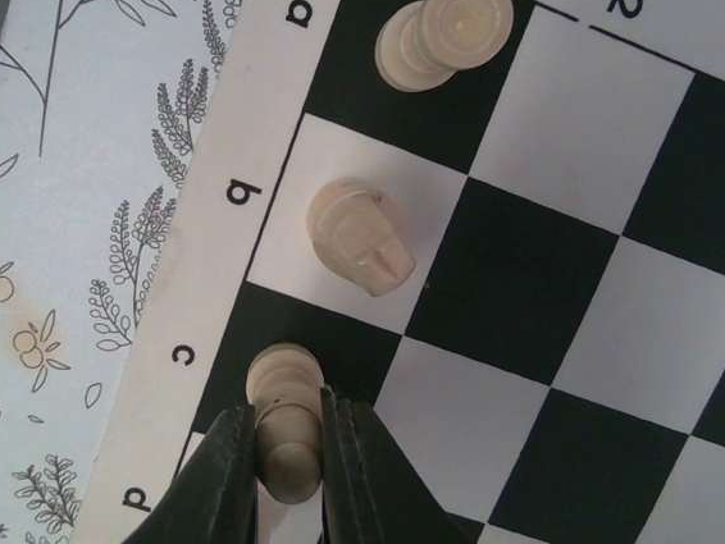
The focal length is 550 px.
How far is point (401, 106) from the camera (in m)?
0.113
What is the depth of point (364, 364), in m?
0.122
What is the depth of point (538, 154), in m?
0.115
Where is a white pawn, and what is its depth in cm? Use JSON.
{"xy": [286, 380], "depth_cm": 10.9}
